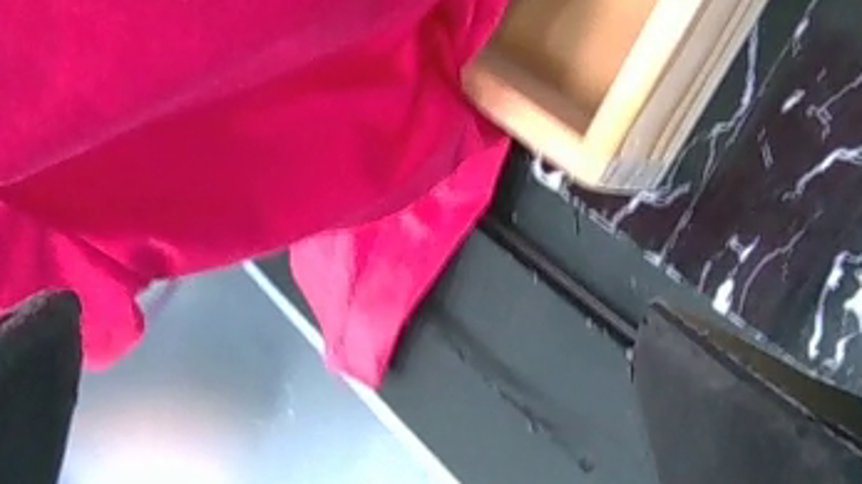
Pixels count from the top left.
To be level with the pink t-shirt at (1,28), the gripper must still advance 11.0 cm.
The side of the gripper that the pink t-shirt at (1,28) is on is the left.
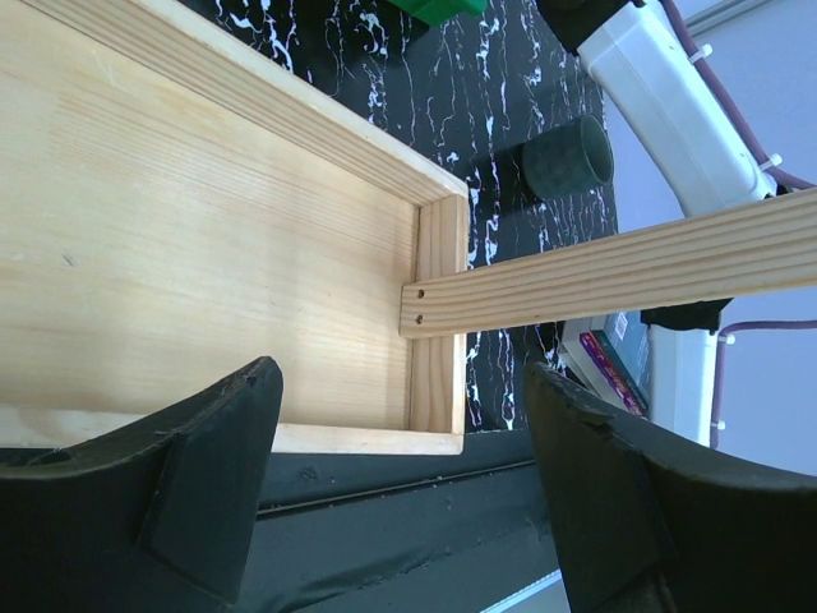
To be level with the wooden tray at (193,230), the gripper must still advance 15.4 cm.
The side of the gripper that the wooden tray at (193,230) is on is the left.
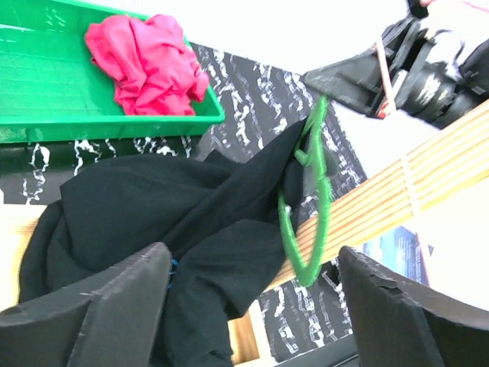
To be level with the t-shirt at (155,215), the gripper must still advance 17.7 cm.
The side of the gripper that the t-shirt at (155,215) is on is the left.
